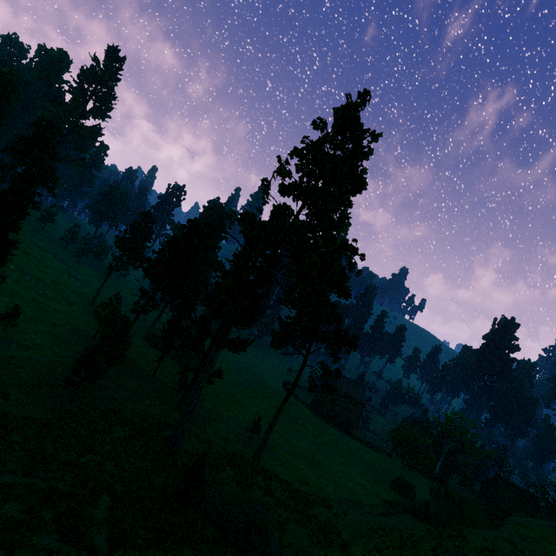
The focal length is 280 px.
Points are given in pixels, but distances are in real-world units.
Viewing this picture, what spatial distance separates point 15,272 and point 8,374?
111 feet

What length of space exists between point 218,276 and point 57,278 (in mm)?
43732

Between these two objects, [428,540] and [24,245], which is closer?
[428,540]

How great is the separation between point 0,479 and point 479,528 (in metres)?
37.3

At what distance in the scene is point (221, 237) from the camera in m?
72.1

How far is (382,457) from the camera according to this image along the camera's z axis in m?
61.6

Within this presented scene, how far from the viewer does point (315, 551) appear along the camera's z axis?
69.2 ft

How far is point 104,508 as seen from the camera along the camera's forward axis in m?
15.6

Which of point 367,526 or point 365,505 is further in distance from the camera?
point 365,505

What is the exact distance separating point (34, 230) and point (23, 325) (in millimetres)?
52825

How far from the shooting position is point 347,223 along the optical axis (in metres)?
27.2

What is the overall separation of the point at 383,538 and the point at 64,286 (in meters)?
69.0

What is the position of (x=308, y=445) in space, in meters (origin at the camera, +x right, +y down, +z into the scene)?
(5.59, 30.28, 50.34)

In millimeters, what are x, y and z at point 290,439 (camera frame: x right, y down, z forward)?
(2199, 28133, 48531)

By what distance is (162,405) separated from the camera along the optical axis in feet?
124

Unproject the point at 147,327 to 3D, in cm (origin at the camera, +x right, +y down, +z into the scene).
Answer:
(-3280, 1253, 6975)

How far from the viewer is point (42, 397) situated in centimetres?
2620

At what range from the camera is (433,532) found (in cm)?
2384

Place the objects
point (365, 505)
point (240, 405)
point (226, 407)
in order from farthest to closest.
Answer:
1. point (240, 405)
2. point (226, 407)
3. point (365, 505)

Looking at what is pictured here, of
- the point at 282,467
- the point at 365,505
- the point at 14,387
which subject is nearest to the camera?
the point at 14,387

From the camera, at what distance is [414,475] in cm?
5972

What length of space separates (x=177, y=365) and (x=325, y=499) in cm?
3880

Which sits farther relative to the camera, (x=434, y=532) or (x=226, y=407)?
(x=226, y=407)
